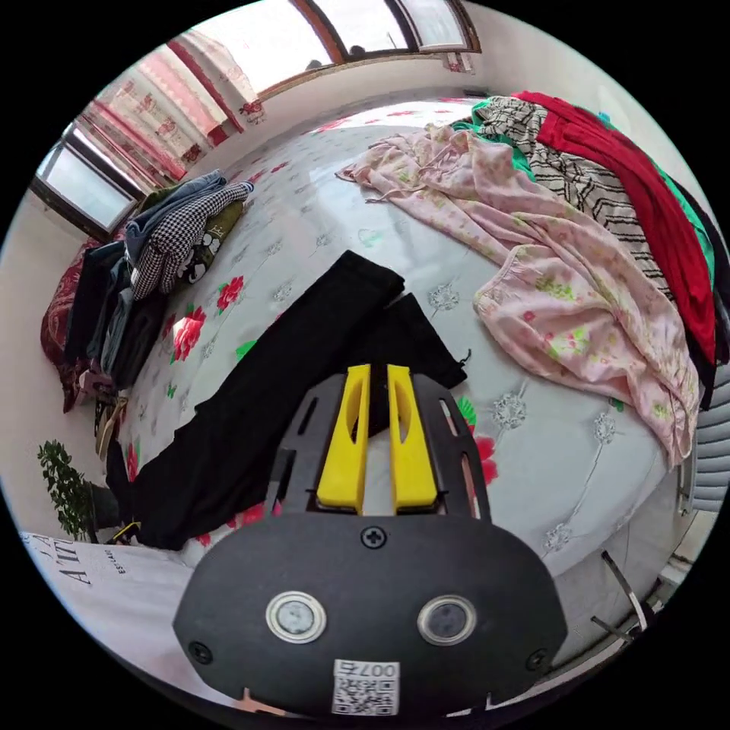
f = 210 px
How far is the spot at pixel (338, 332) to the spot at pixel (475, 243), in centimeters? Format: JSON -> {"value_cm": 20}
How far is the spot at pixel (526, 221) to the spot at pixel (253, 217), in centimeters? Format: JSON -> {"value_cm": 62}
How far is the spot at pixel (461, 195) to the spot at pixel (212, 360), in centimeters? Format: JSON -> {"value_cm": 48}
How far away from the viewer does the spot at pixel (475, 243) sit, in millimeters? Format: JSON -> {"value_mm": 213}
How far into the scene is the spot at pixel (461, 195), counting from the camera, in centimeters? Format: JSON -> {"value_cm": 22}
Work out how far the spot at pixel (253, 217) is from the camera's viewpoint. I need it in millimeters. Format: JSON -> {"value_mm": 447}
